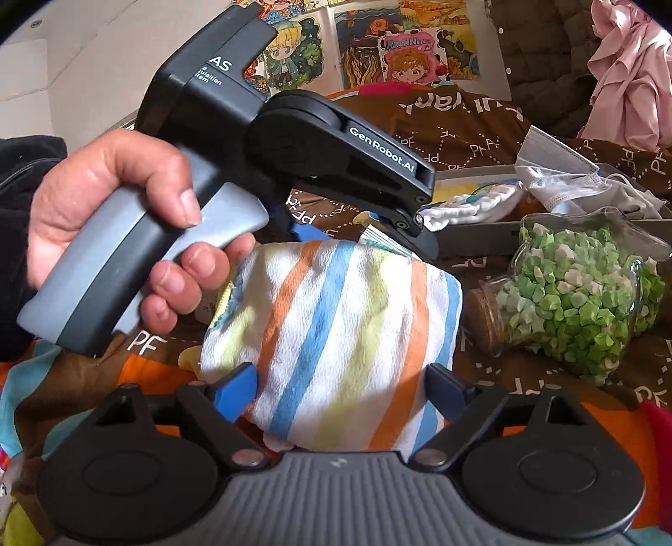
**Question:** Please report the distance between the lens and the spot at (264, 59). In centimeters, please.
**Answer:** approx. 103.0 centimeters

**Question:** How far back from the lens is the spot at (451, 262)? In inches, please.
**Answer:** approx. 11.5 inches

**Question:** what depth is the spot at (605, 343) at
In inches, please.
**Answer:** approx. 5.3 inches

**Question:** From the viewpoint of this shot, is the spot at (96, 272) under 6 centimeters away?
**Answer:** no

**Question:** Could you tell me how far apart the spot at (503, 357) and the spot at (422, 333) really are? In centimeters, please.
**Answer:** approx. 8.1 centimeters

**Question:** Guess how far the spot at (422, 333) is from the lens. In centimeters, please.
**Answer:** approx. 15.6 centimeters

